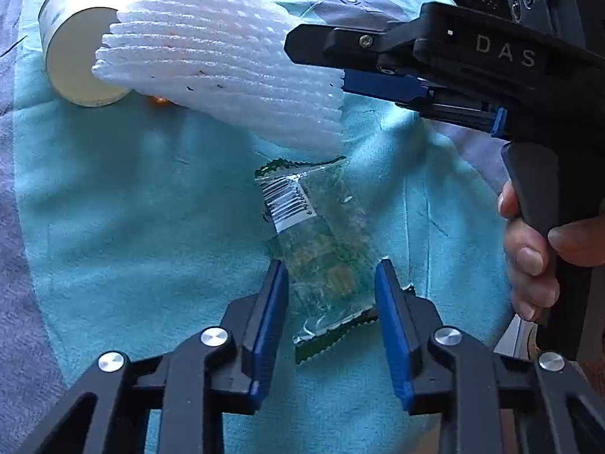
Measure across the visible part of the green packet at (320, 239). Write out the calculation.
Real size ~ 6.9 cm
Edge pixels: (304, 163), (342, 335)
Size in pixels = sqrt((342 - 304)**2 + (335 - 163)**2) = 176 px
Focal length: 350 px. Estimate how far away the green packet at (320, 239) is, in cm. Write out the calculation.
Distance from the camera = focal length * real size / size in pixels = 350 * 6.9 / 176 = 13.7 cm
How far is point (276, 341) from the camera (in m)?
0.090
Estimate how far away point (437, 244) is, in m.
0.172
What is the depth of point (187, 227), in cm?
12.7
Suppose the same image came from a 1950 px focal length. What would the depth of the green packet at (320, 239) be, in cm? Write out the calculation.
Distance from the camera = focal length * real size / size in pixels = 1950 * 6.9 / 176 = 76.4 cm
